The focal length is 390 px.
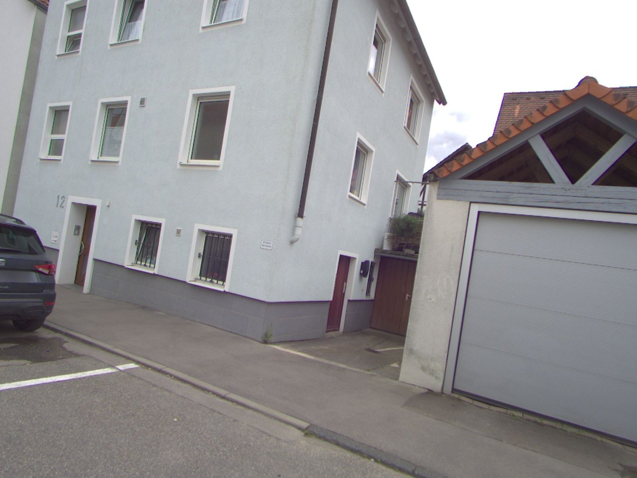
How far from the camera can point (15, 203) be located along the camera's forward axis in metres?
10.9

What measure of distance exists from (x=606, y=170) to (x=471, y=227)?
160 centimetres

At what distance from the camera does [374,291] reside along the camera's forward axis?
11.3 m

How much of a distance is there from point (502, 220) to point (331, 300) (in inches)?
167

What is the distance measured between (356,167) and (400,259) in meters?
2.90

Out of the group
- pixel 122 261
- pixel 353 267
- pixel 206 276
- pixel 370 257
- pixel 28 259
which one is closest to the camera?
pixel 28 259

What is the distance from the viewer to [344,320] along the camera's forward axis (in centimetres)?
973

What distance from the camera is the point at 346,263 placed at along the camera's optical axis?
9.71m

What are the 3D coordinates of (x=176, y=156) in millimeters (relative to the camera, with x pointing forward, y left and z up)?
(7995, 2927, 1628)

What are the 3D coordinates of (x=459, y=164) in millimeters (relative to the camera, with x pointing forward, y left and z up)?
(5404, -1890, 954)

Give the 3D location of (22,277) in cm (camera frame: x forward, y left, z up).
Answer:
(474, 370, -46)

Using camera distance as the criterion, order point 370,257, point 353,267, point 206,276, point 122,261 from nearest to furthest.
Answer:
point 206,276 < point 122,261 < point 353,267 < point 370,257

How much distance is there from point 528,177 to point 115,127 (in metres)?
9.50

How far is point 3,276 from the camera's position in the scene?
4.55 m

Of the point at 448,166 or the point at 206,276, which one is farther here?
the point at 206,276

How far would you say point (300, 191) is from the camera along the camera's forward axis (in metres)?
7.03

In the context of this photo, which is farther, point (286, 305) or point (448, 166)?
point (286, 305)

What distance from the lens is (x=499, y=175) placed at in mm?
6167

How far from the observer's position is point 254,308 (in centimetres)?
676

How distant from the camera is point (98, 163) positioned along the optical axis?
918cm

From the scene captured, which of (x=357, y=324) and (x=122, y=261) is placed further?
(x=357, y=324)

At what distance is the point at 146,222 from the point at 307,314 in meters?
4.00

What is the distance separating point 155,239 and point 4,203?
257 inches
